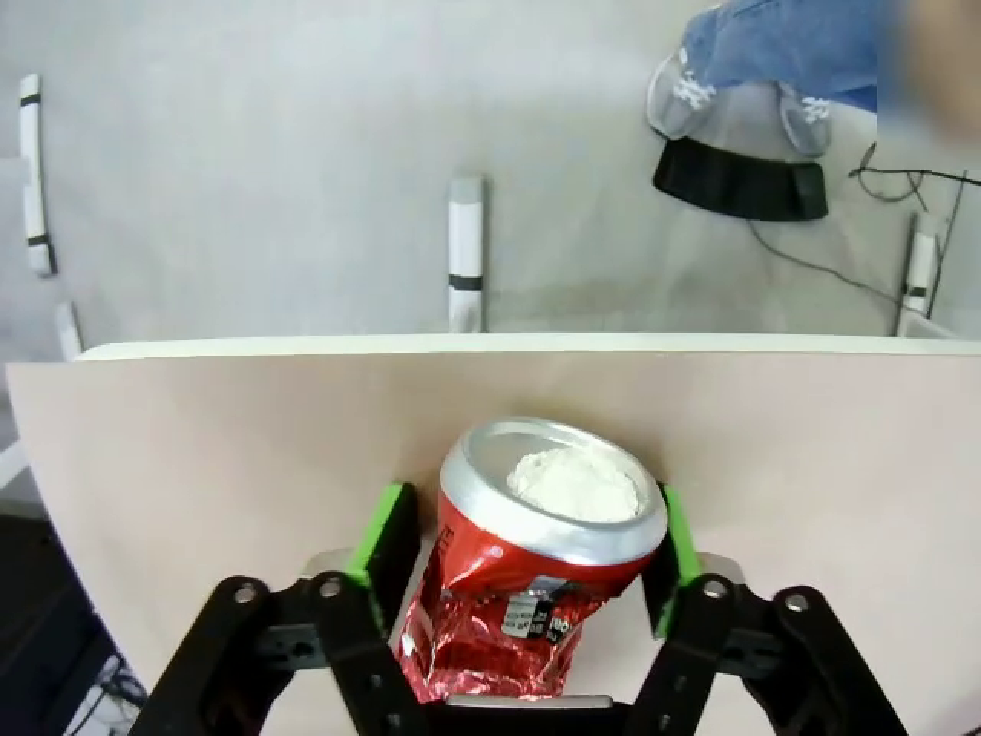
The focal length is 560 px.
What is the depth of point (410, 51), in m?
0.86
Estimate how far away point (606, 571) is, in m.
0.11
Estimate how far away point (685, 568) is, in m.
0.11
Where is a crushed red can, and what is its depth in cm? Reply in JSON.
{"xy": [515, 575], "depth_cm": 10.9}
